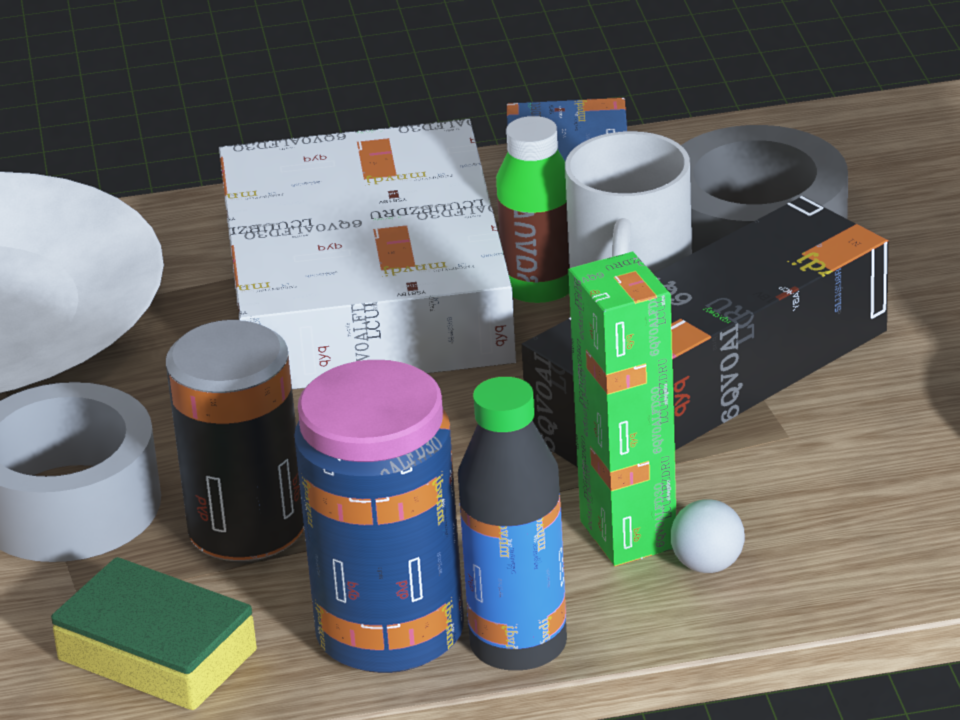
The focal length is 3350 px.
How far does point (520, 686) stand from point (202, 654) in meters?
0.166

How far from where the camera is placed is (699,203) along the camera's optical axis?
2036mm

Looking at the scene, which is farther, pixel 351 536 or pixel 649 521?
pixel 649 521

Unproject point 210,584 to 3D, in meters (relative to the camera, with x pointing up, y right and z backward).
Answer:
(-0.123, -0.147, -1.831)

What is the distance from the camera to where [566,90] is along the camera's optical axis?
4.019 meters

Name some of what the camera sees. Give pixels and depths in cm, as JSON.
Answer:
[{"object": "bottle", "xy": [534, 212], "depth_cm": 200.5}]

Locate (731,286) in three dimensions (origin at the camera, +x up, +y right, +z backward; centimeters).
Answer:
(4.2, 14.5, -192.7)

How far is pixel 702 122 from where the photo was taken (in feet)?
7.249

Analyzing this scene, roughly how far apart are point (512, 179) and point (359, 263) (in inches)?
4.13

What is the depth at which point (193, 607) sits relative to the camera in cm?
176.5

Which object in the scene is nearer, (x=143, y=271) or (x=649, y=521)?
(x=649, y=521)

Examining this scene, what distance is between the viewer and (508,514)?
1698 millimetres

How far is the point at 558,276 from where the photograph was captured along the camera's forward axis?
2.035m

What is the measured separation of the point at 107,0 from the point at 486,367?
2380 mm

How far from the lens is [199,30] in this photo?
419.3 cm

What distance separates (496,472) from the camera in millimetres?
1691

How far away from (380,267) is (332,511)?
31.2 centimetres

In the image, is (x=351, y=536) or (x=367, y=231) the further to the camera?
(x=367, y=231)
